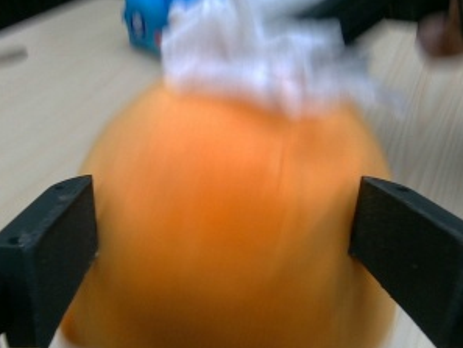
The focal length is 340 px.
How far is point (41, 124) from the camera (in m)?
0.295
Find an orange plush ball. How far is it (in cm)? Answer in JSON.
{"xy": [225, 278], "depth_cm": 8.1}
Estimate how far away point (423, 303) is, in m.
0.069
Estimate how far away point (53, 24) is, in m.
0.498
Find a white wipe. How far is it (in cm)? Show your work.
Position in the image: (242, 50)
Edge pixels: (161, 50), (354, 50)
Apparent size = 354 - 161 = 193 px
Real size ≈ 6.8 cm
Distance = focal length * real size / apparent size = 340 * 6.8 / 193 = 12.0 cm
